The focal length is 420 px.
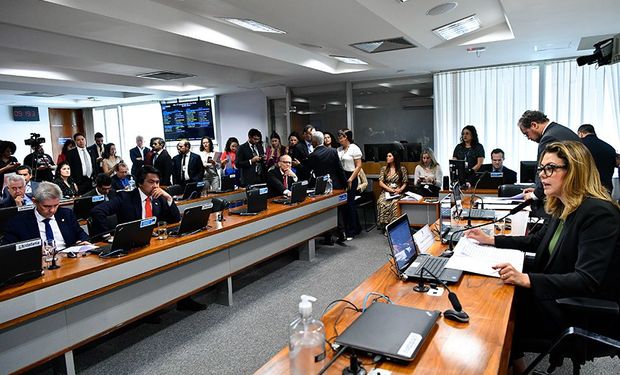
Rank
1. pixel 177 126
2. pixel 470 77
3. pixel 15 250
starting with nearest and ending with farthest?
pixel 15 250 → pixel 470 77 → pixel 177 126

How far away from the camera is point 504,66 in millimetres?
6637

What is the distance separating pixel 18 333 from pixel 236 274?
78.5 inches

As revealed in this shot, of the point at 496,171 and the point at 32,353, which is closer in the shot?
the point at 32,353

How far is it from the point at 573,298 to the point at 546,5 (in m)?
2.87

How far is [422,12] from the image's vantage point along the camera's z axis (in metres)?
3.77

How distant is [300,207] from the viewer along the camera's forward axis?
443cm

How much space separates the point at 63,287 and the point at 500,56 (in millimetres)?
5963

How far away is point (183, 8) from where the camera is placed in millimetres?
3686

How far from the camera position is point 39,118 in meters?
10.9

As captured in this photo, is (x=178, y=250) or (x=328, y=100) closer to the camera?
(x=178, y=250)

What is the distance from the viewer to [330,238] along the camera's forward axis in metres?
5.50

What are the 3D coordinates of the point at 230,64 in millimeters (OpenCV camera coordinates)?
(-1121, -1735, 5891)

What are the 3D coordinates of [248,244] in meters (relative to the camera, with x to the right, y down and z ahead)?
(-0.55, 0.51, 3.77)

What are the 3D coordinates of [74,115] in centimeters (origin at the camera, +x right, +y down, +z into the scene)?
(-655, -200, 1162)

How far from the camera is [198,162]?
6742mm

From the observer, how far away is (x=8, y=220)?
9.01 feet

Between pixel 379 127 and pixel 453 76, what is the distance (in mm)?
1619

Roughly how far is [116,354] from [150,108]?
8960 millimetres

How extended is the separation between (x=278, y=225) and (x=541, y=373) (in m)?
2.57

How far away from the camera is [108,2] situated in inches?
130

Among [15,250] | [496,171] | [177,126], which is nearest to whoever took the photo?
[15,250]

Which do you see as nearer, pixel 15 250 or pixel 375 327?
pixel 375 327
